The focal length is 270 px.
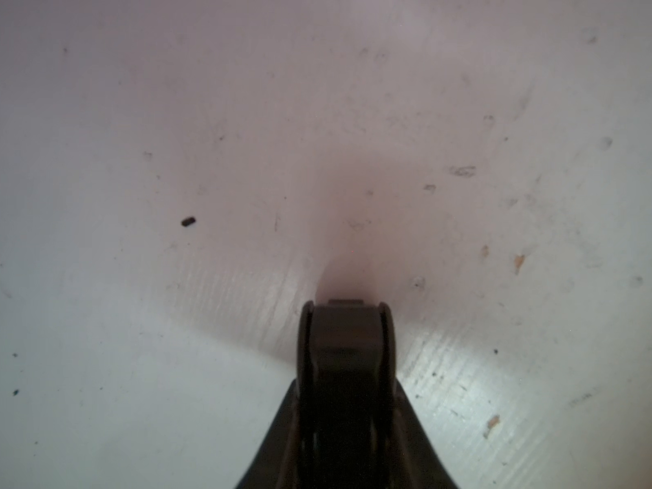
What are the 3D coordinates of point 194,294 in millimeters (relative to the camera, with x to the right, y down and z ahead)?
(-49, 17, 105)

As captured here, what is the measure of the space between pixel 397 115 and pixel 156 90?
3.08 inches

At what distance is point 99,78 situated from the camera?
92 mm

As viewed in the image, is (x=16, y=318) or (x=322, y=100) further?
(x=16, y=318)

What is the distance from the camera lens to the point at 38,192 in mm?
104

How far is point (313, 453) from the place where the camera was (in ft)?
0.211

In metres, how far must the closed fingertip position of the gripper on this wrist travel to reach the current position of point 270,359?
0.030

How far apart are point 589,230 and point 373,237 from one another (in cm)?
6.9

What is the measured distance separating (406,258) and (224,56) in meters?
0.084

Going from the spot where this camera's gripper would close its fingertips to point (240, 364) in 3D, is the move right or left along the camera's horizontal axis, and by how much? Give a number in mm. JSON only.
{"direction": "left", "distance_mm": 38}

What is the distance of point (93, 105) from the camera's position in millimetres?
95

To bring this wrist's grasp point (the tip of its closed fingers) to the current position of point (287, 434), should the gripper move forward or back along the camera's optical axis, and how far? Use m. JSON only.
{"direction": "back", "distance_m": 0.031}

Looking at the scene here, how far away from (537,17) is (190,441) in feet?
0.621

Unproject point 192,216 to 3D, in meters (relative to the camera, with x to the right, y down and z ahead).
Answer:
(-0.047, -0.009, 0.099)

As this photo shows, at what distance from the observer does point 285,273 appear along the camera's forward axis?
0.099 meters

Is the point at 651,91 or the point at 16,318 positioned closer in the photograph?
the point at 651,91

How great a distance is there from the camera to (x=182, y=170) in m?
0.096

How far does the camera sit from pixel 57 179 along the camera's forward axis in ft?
0.335

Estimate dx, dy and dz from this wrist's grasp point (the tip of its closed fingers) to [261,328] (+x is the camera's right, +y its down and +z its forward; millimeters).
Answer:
(-29, -20, 10)

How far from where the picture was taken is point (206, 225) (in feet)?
0.324

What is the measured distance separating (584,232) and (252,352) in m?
0.122

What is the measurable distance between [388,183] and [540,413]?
0.329 feet

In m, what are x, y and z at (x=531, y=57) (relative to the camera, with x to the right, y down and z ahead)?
(0.060, -0.051, 0.076)

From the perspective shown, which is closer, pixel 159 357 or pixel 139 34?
pixel 139 34

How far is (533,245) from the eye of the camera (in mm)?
87
